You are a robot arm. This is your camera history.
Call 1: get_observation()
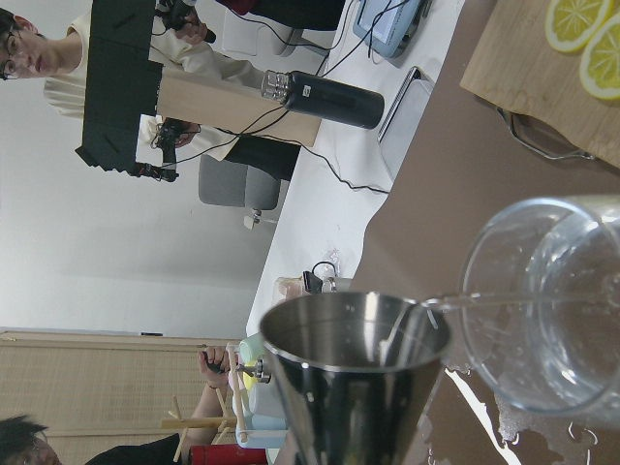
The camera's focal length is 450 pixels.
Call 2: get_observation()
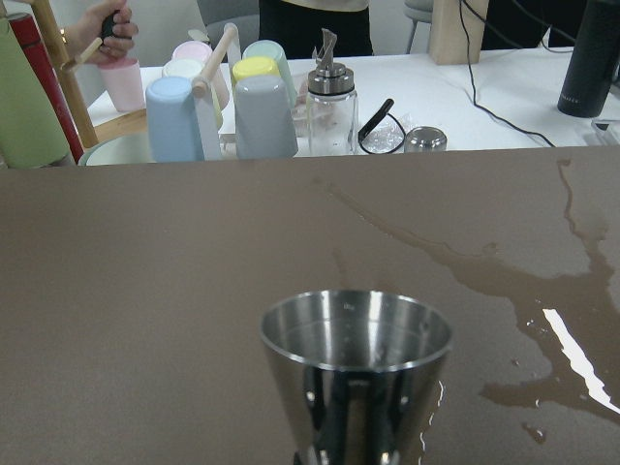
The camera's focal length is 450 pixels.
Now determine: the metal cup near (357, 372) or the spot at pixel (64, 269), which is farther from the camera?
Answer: The spot at pixel (64, 269)
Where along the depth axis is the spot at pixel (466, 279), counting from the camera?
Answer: 0.320 m
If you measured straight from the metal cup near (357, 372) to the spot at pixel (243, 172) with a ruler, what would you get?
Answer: 0.322 m
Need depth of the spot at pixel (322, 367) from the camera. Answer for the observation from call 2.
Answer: 0.166 m
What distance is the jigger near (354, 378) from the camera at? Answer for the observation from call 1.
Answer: 0.169 m
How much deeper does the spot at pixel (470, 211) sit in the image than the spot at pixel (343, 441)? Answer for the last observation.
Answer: 0.207 m
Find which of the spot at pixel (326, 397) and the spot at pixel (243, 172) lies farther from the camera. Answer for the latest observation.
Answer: The spot at pixel (243, 172)
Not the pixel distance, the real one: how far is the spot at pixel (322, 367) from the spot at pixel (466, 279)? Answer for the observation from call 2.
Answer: 0.188 m
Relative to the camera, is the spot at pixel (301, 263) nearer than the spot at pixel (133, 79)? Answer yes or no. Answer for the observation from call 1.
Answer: No
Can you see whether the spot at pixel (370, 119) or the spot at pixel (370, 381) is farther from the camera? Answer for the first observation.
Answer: The spot at pixel (370, 119)
